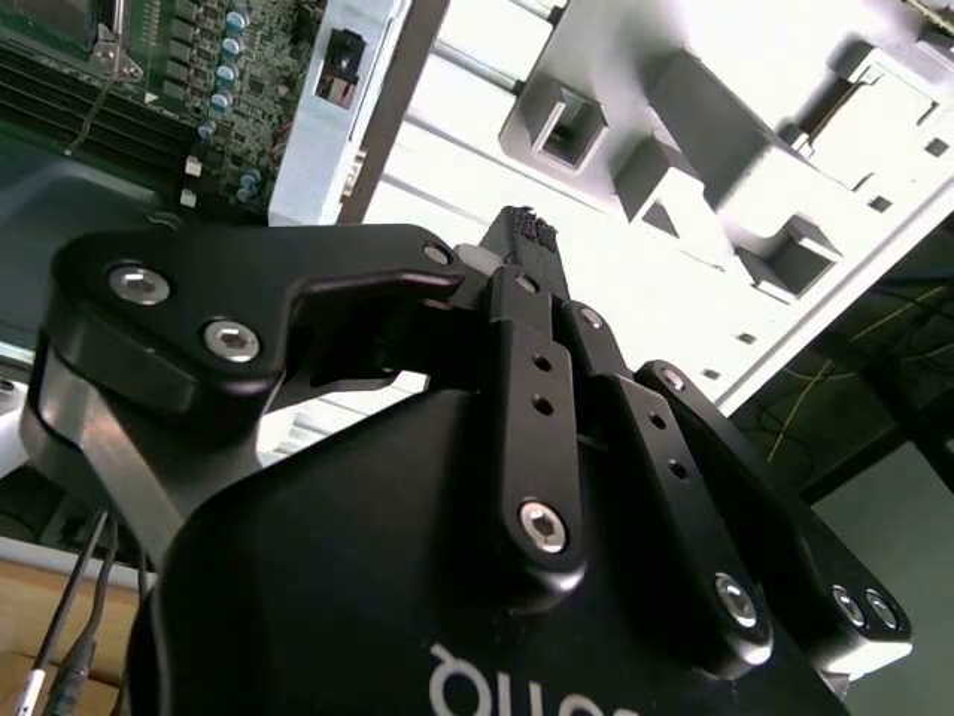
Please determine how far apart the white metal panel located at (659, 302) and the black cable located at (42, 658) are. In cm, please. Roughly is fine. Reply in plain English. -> The distance is about 55 centimetres.
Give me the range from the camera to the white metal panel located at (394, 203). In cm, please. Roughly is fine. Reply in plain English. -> The white metal panel located at (394, 203) sits about 37 centimetres away.
